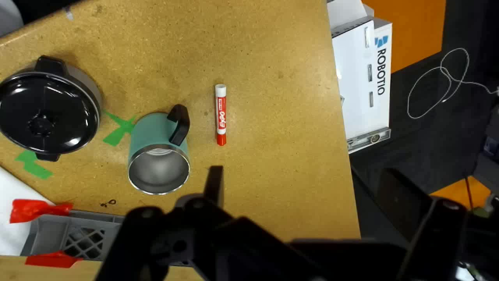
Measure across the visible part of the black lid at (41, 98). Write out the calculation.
Real span: about 12.1 cm
Edges: (23, 69), (75, 150)
Span in pixels = sqrt((75 - 23)^2 + (150 - 69)^2) = 96 px
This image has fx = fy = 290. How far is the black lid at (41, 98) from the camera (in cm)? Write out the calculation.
Distance from the camera = focal length * real span / span in pixels = 290 * 12.1 / 96 = 36.6 cm
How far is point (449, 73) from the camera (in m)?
1.586
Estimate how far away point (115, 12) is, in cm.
39.7
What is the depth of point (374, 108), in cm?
89.8
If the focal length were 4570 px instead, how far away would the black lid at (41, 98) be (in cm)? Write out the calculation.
Distance from the camera = focal length * real span / span in pixels = 4570 * 12.1 / 96 = 576.0 cm
